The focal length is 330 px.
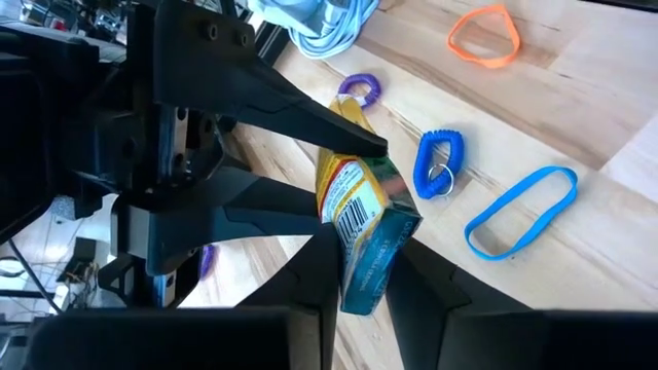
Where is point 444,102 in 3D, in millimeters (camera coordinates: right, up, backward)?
(95, 72, -278)

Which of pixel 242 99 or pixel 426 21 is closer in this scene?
pixel 242 99

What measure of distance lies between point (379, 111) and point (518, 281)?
7.61 inches

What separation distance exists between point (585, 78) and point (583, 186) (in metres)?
0.072

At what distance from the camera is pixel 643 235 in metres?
0.171

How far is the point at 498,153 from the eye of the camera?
23.4cm

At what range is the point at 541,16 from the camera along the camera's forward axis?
0.797 ft

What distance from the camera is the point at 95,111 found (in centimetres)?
10.4

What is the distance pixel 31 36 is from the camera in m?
0.103

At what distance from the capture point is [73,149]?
0.348 ft

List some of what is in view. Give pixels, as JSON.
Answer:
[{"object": "blue band", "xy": [519, 210]}, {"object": "orange band", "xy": [485, 33]}]

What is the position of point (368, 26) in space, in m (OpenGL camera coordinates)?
(0.043, 0.185, -0.380)

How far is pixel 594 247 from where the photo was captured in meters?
0.182

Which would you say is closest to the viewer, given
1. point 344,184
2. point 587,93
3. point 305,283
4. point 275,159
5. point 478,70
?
point 305,283

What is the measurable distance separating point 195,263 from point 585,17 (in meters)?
0.294

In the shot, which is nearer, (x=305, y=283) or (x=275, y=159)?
(x=305, y=283)

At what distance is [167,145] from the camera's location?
0.126m

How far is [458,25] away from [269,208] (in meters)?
0.262
